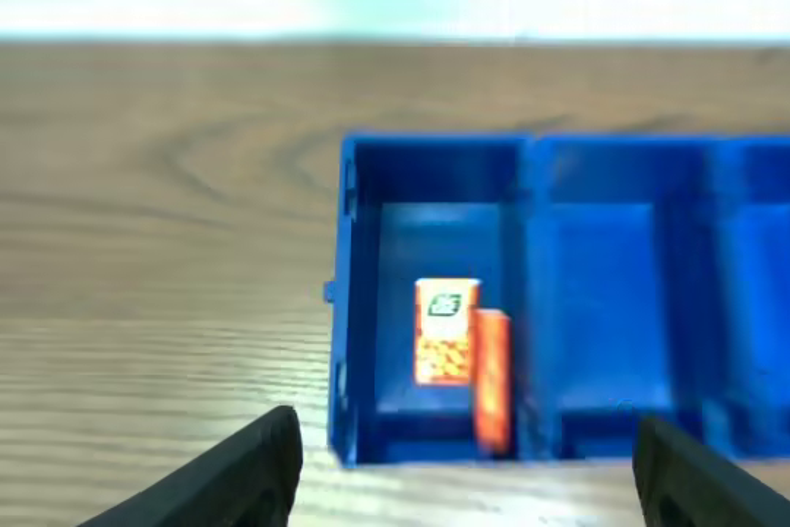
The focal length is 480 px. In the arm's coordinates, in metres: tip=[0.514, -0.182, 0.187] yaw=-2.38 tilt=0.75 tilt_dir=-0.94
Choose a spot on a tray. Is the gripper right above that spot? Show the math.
Tray: pixel (615, 161)
Spot straight below the gripper: (440, 412)
Error right in the image ≈ 0.087 m
Error up in the image ≈ 0.134 m
Image right, in the arm's axes = (cos(yaw), sin(yaw)) = (cos(-2.38), sin(-2.38)) = (-0.724, -0.690)
Image up, in the arm's axes = (-sin(yaw), cos(yaw)) = (0.690, -0.724)
Move = error right × image right + error up × image up = 0.087 × (-0.724, -0.690) + 0.134 × (0.690, -0.724) = (0.029, -0.157) m
Goal = tip + move = (0.514, -0.182) + (0.029, -0.157) = (0.543, -0.339) m
Distance to move = √(0.029² + (-0.157)²) = 0.160 m
Lined up (within 0.02 m)? 0.160 ≥ 0.02, so no
